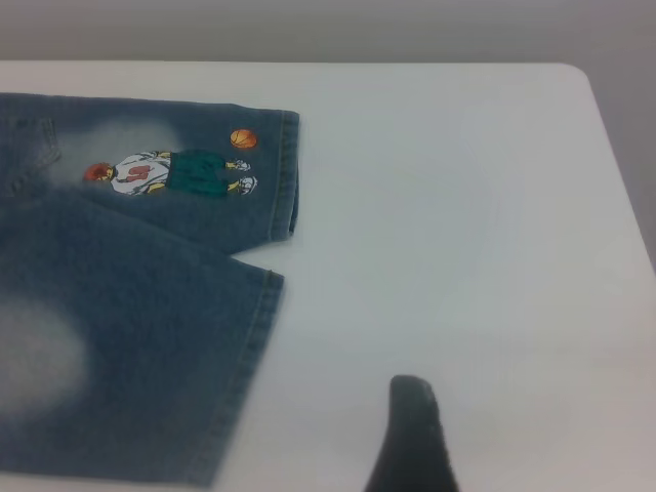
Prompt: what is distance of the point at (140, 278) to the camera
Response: 55cm

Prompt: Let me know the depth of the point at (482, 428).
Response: 47cm

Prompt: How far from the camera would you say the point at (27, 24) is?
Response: 81cm

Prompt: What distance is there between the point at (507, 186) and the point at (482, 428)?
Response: 26cm

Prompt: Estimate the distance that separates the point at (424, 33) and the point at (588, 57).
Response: 20cm

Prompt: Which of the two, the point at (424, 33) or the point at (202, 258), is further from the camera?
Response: the point at (424, 33)

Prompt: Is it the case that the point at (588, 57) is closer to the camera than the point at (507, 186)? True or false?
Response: false

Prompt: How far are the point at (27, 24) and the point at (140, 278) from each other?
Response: 47cm

